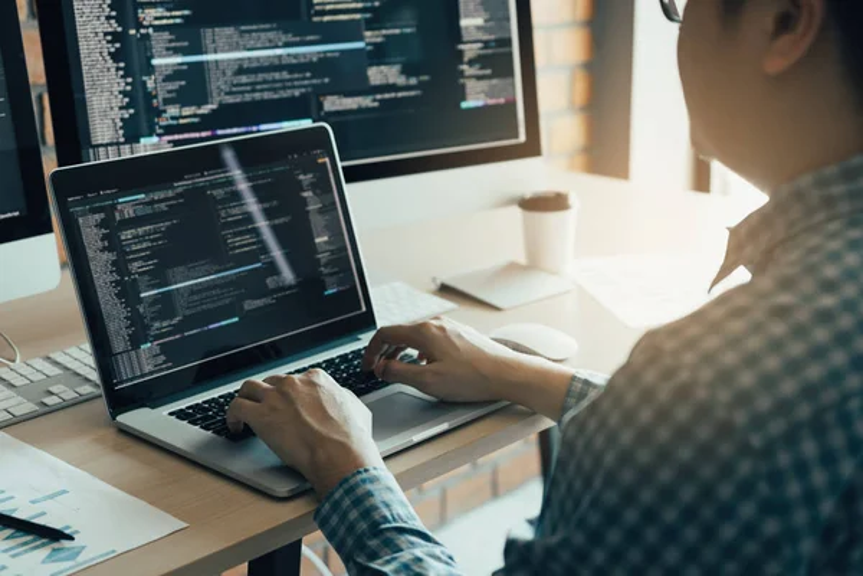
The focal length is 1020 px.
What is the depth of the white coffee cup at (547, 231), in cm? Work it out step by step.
Edges: (547, 190), (547, 271)
Real size: about 11.1 cm
Apparent size = 271 - 190 = 81 px
Distance = focal length * real size / apparent size = 1020 * 11.1 / 81 = 139.8 cm
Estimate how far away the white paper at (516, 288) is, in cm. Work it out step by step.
Edges: (441, 281), (574, 286)
Real size: about 17.9 cm
Apparent size = sqrt((574 - 441)^2 + (286 - 281)^2) = 133 px
Distance = focal length * real size / apparent size = 1020 * 17.9 / 133 = 137.3 cm
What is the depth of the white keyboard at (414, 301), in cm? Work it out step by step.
Edges: (376, 321), (457, 306)
Real size: about 10.5 cm
Apparent size = sqrt((457 - 376)^2 + (321 - 306)^2) = 82 px
Distance = focal length * real size / apparent size = 1020 * 10.5 / 82 = 130.6 cm
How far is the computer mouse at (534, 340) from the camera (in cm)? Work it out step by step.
Edges: (493, 330), (577, 352)
Real size: about 9.7 cm
Apparent size = sqrt((577 - 493)^2 + (352 - 330)^2) = 87 px
Distance = focal length * real size / apparent size = 1020 * 9.7 / 87 = 113.7 cm
